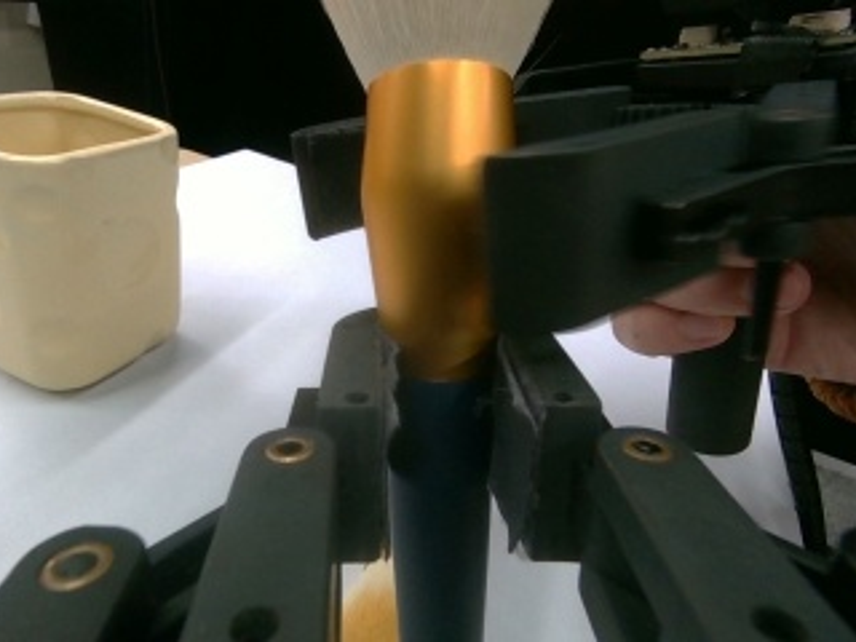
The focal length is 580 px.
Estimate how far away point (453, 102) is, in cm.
7.1
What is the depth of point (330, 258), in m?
0.418
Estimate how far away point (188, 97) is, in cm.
105.9
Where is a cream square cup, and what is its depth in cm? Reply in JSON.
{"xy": [41, 242], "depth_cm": 21.3}
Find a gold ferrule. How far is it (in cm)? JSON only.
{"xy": [434, 218], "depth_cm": 7.5}
